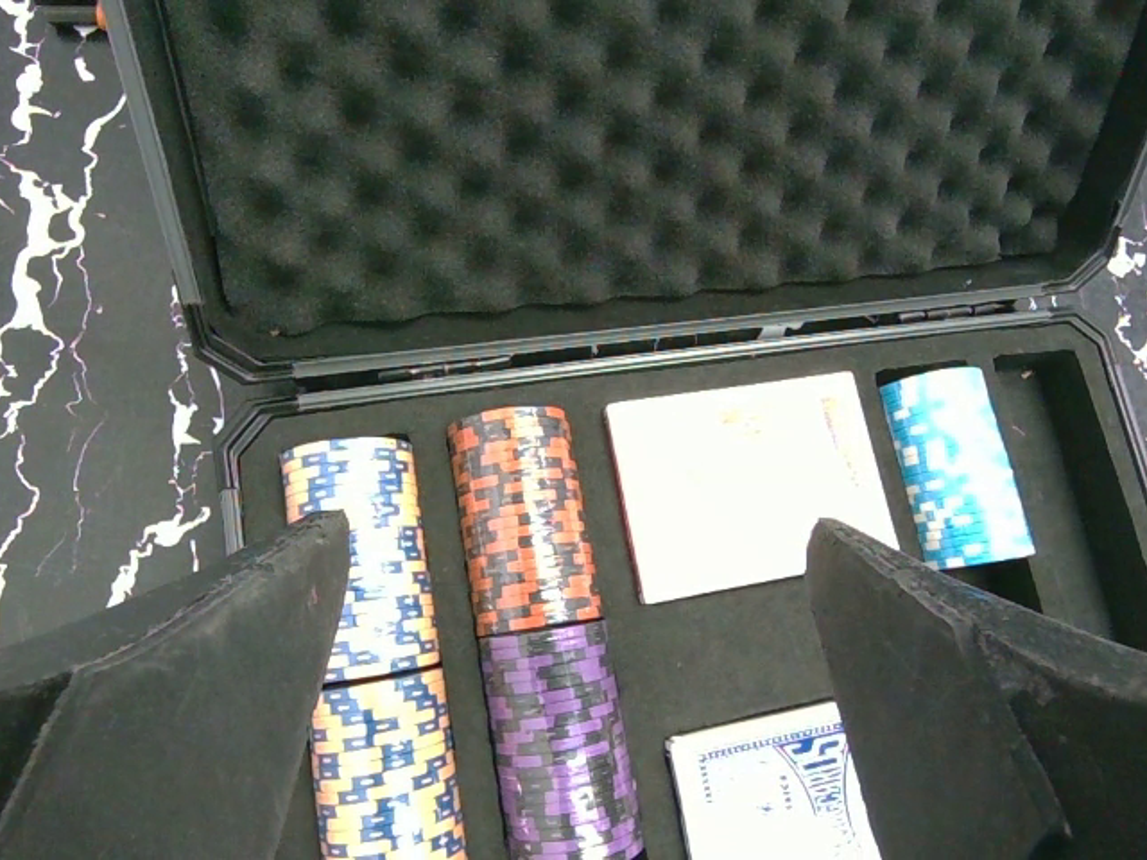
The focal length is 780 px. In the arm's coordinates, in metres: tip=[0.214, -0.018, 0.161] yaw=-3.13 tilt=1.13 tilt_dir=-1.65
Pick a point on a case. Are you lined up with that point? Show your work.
Case: at (920, 224)
Where the gripper would land if it went straight down: (521, 563)
Error right in the picture ≈ 0.149 m
Error up in the picture ≈ 0.129 m
Picture right, in the arm's axes = (cos(yaw), sin(yaw)) = (cos(-3.13), sin(-3.13)) = (-1.000, -0.012)
Picture up, in the arm's axes = (-sin(yaw), cos(yaw)) = (0.012, -1.000)
Move = error right · picture right + error up · picture up = 0.149 · (-1.000, -0.012) + 0.129 · (0.012, -1.000) = (-0.147, -0.131) m
Goal = tip + move = (0.214, -0.018) + (-0.147, -0.131) = (0.067, -0.149) m
Distance to move = √((-0.147)² + (-0.131)²) = 0.197 m
Lined up (within 0.02 m)? 0.197 ≥ 0.02, so no
